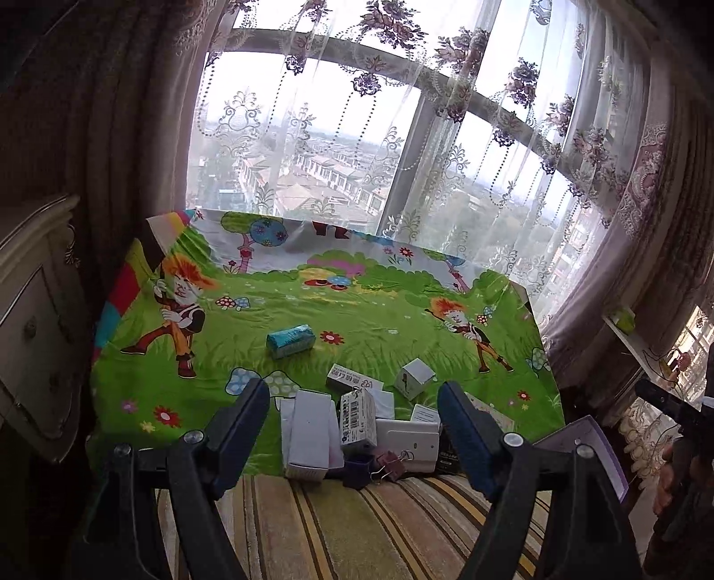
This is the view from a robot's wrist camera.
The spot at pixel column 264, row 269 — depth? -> 594 mm
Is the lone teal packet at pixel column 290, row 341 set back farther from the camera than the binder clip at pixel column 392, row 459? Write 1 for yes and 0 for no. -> 1
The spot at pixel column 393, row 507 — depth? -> 204 mm
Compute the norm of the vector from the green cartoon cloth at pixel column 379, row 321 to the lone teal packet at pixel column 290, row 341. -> 211 mm
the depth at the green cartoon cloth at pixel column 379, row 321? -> 547 mm
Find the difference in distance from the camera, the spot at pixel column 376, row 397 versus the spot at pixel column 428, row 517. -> 153 mm
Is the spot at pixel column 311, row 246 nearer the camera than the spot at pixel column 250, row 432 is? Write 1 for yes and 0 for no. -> 0
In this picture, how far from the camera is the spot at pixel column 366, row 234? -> 793 mm
